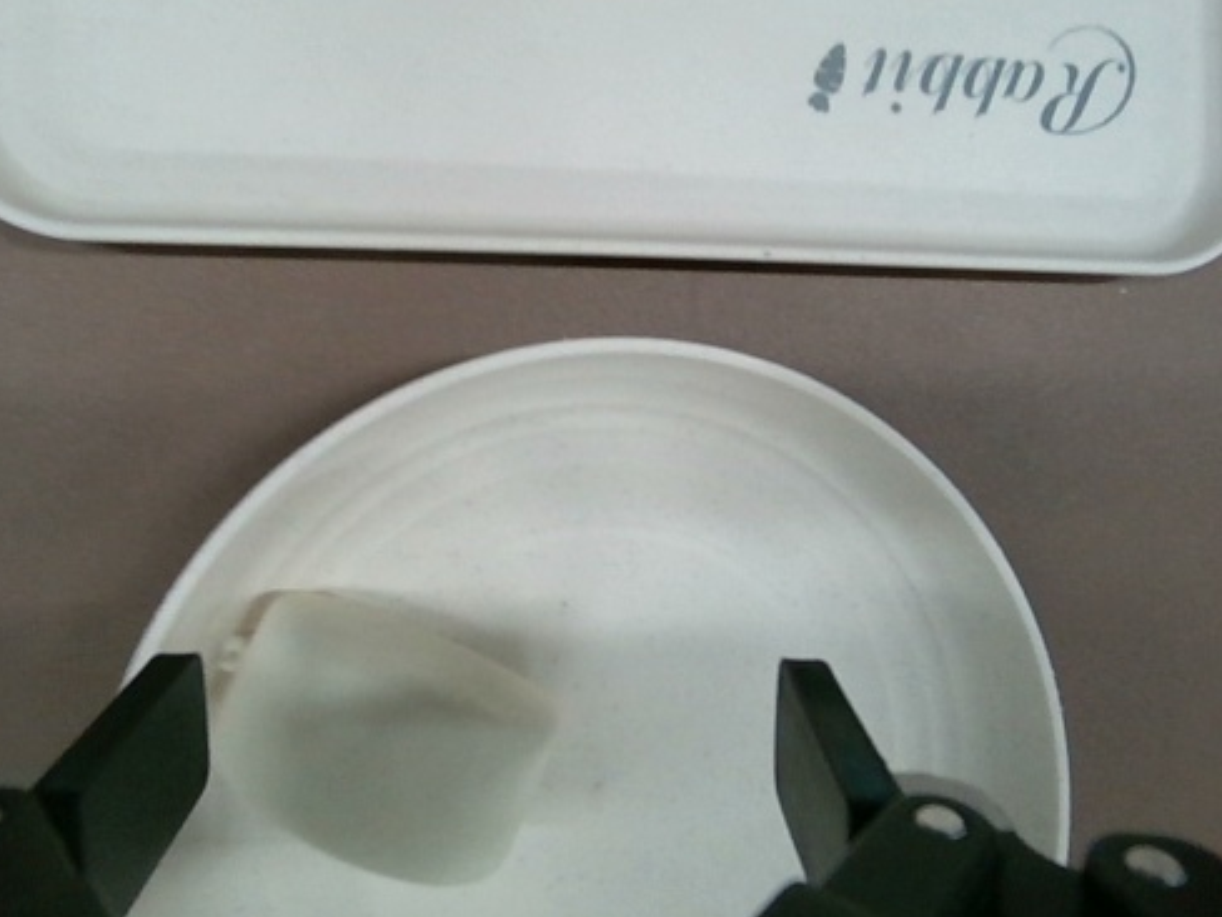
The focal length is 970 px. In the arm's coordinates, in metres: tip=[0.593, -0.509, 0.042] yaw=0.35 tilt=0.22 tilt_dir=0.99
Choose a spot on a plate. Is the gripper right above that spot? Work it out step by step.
Plate: at (639, 519)
Where the gripper would land: (470, 660)
Offset right in the picture ≈ 0.038 m
Offset up in the picture ≈ 0.026 m
Picture right, in the arm's axes = (cos(yaw), sin(yaw)) = (cos(0.35), sin(0.35)) = (0.939, 0.343)
Picture up, in the arm's axes = (-sin(yaw), cos(yaw)) = (-0.343, 0.939)
Move = offset right · picture right + offset up · picture up = 0.038 · (0.939, 0.343) + 0.026 · (-0.343, 0.939) = (0.027, 0.037) m
Target = tip + move = (0.593, -0.509) + (0.027, 0.037) = (0.620, -0.472) m
Distance to move = √(0.027² + 0.037²) = 0.046 m
Lined up (within 0.02 m)? 0.046 ≥ 0.02, so no
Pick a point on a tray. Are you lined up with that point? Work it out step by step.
Tray: at (902, 1)
Where the gripper would land: (470, 660)
Offset right in the picture ≈ 0.106 m
Offset up in the picture ≈ 0.145 m
Picture right, in the arm's axes = (cos(yaw), sin(yaw)) = (cos(0.35), sin(0.35)) = (0.939, 0.343)
Picture up, in the arm's axes = (-sin(yaw), cos(yaw)) = (-0.343, 0.939)
Move = offset right · picture right + offset up · picture up = 0.106 · (0.939, 0.343) + 0.145 · (-0.343, 0.939) = (0.050, 0.173) m
Target = tip + move = (0.593, -0.509) + (0.050, 0.173) = (0.643, -0.336) m
Distance to move = √(0.050² + 0.173²) = 0.180 m
Lined up (within 0.02 m)? 0.180 ≥ 0.02, so no
